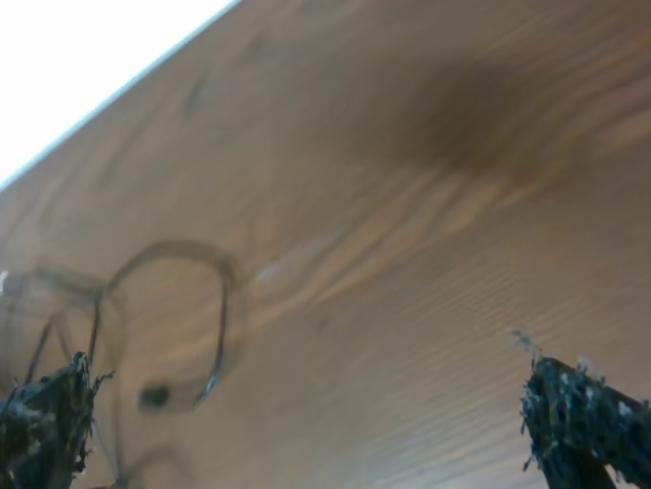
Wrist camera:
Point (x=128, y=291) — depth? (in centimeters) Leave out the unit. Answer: 44.6
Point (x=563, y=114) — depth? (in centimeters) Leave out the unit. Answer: 32.8
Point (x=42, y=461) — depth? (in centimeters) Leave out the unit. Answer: 7.9
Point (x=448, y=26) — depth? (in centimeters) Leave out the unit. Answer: 37.9
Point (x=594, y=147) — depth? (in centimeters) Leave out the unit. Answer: 31.5
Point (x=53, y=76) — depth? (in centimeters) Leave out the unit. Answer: 47.4
